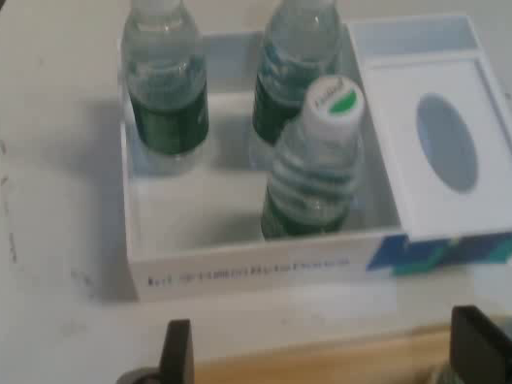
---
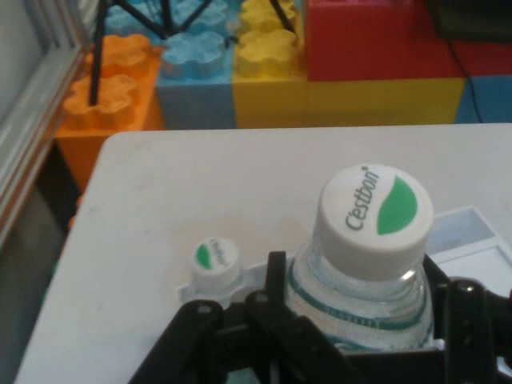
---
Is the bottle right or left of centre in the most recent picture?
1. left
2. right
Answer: 2.
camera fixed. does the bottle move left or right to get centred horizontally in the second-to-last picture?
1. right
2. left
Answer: 1.
